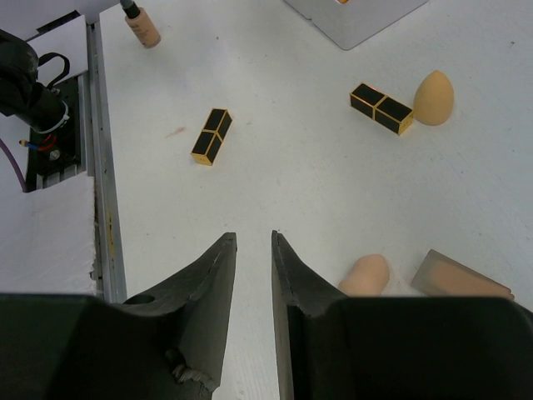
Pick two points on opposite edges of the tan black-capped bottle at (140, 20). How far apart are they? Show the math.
Physical size ≈ 3.6 cm
Opposite edges: (131, 27), (149, 15)
Apparent size = √((149 − 131)² + (27 − 15)²) = 22 px
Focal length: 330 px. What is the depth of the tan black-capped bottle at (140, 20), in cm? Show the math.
Depth = focal length × physical size / apparent size = 330 × 3.6 / 22 = 54.0 cm
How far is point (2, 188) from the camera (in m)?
0.511
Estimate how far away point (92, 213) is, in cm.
43.6
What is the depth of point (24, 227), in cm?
45.9
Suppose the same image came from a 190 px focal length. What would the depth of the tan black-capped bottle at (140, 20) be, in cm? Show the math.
Depth = focal length × physical size / apparent size = 190 × 3.6 / 22 = 31.1 cm
